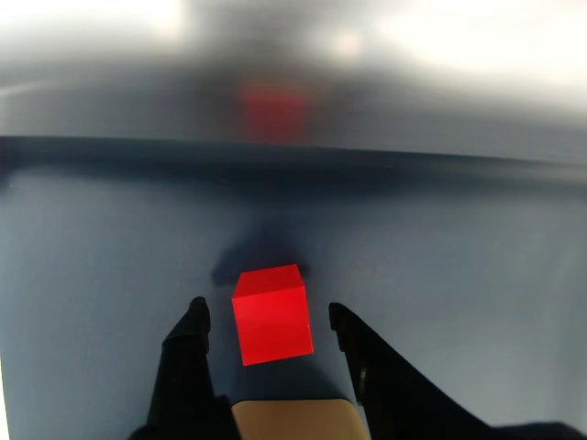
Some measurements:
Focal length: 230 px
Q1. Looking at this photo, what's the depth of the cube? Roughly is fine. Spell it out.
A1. Ten centimetres.

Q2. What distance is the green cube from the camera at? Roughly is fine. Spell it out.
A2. Not in view.

